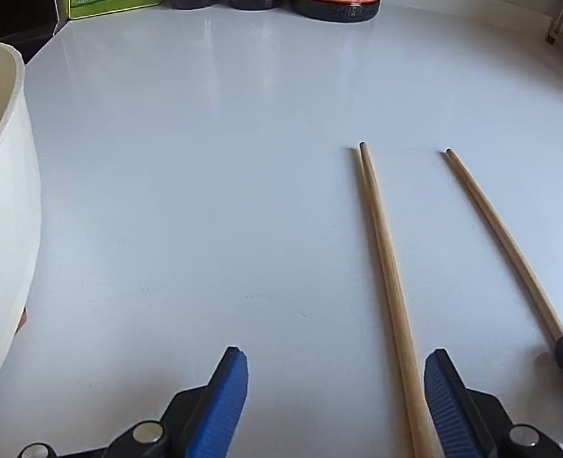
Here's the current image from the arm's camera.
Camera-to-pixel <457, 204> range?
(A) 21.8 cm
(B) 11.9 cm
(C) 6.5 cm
A
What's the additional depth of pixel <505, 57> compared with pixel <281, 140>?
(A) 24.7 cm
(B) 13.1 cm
B
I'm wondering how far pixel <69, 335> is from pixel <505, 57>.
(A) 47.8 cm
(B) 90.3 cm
A
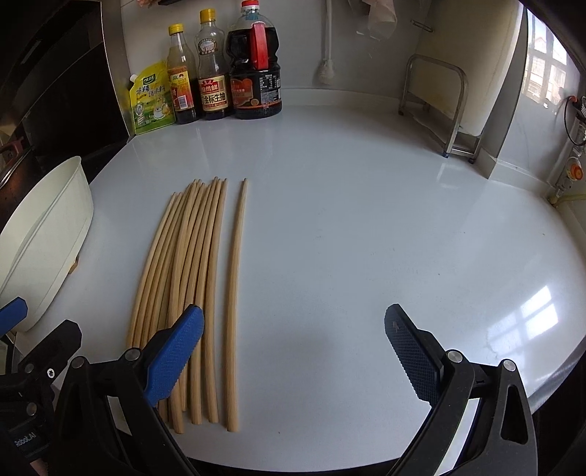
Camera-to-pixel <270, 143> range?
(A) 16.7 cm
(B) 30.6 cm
B
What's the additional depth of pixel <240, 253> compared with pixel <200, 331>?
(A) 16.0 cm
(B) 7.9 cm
B
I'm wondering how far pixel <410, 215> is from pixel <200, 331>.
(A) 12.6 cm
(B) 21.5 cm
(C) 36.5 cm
B
